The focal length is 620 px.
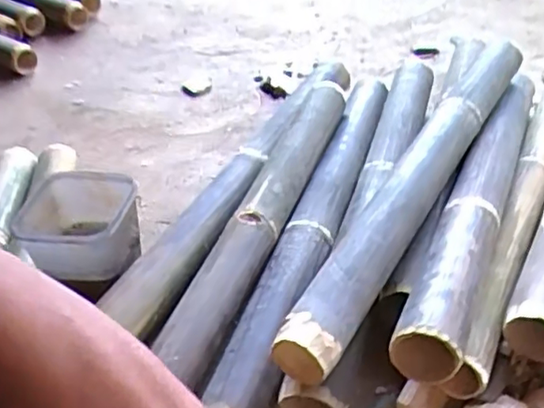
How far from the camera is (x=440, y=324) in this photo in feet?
1.700

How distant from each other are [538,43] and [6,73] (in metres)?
0.994

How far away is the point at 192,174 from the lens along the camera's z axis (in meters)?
0.912

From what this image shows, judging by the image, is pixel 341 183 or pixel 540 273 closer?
pixel 540 273

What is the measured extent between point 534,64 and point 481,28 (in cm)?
17.7

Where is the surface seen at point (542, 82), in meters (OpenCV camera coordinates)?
(0.465, -0.209, 1.044)

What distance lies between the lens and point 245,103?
1.077 meters

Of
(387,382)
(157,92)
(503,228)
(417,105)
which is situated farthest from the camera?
(157,92)

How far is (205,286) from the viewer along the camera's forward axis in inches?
25.38

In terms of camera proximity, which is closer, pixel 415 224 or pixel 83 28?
pixel 415 224

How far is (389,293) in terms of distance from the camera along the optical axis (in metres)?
0.645

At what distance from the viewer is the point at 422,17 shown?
128.1 cm

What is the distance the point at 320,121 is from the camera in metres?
0.853

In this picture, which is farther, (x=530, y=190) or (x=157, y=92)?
(x=157, y=92)

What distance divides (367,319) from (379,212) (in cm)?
12.4

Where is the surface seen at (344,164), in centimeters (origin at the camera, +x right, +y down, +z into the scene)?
(9.6, -5.3, 81.6)

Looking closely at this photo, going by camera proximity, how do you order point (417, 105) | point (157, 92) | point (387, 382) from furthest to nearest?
point (157, 92) → point (417, 105) → point (387, 382)

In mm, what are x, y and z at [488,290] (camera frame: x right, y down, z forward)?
(223, 89, 627)

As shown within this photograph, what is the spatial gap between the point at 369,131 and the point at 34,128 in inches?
21.82

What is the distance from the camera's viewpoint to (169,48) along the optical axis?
120.2cm

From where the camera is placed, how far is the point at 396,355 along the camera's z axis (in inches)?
21.15

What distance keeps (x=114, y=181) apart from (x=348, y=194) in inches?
11.39

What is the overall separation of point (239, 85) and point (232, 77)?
2.1 centimetres
